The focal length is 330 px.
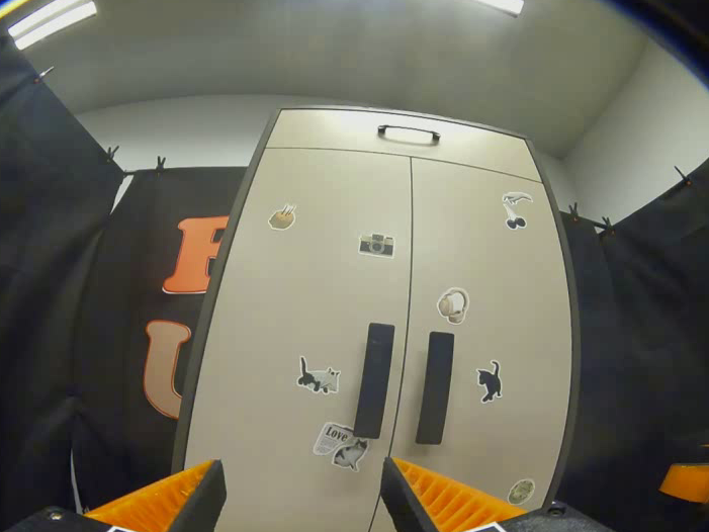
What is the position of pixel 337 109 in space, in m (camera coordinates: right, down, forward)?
(-0.022, -0.360, 0.585)

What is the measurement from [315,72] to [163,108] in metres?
1.120

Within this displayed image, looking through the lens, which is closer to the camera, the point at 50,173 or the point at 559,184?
the point at 50,173

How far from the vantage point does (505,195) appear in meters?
0.499

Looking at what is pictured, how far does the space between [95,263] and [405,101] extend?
201.9cm

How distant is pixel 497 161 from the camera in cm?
53.9

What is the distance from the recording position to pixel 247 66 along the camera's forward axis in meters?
1.721

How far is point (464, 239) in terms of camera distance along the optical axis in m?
0.453

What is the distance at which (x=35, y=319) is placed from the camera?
499mm

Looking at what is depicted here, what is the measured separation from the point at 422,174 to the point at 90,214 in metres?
0.980

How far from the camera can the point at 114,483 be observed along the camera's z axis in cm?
51.6

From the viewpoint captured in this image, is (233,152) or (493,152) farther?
(233,152)

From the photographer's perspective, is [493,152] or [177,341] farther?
[177,341]

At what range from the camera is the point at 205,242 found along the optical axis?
0.917 m

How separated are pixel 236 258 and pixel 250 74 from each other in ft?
6.855

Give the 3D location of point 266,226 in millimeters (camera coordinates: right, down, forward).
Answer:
(-122, -66, 442)

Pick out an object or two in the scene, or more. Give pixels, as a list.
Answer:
- tall beige cabinet [390,342]

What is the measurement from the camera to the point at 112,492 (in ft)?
1.625
